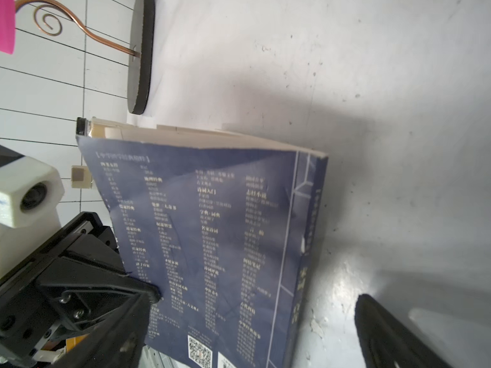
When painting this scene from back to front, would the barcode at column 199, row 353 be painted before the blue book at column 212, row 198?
Yes.
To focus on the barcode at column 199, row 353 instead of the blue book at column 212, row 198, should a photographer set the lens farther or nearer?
Farther.
